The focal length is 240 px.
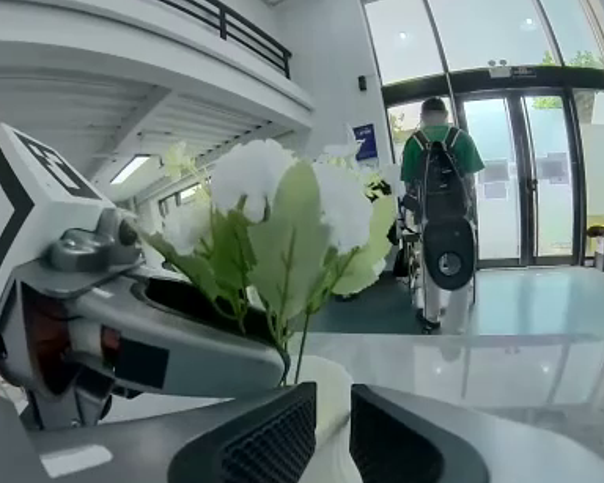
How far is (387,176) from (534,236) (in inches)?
82.65

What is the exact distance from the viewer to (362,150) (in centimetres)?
298.7

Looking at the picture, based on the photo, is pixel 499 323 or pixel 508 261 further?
pixel 508 261

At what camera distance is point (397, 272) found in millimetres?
2738

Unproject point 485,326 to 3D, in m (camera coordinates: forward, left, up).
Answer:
(1.494, -1.463, -0.662)

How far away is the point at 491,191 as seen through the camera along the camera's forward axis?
248.4cm

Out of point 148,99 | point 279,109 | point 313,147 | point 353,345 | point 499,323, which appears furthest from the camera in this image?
point 313,147

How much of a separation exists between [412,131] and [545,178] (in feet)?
6.05

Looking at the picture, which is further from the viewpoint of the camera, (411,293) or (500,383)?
(411,293)

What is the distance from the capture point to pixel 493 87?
7.255 feet

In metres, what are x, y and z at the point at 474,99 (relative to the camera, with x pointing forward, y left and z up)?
(2.398, -2.125, 1.908)

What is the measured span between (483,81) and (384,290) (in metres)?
3.03

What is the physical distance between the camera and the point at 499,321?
148.3 centimetres

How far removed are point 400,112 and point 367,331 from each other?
9.290 feet

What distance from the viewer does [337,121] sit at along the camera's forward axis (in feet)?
10.18

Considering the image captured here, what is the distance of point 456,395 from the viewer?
0.28 meters

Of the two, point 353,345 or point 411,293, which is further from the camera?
point 411,293

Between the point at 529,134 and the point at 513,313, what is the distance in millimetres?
2332

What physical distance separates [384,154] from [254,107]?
5.387 feet

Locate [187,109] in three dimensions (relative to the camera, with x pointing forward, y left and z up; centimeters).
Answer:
(259.4, 136.1, 156.2)

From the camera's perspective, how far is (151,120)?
2.55 m

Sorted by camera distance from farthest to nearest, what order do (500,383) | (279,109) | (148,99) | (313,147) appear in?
(313,147) > (279,109) > (148,99) > (500,383)

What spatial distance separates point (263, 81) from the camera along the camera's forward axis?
239.7 cm
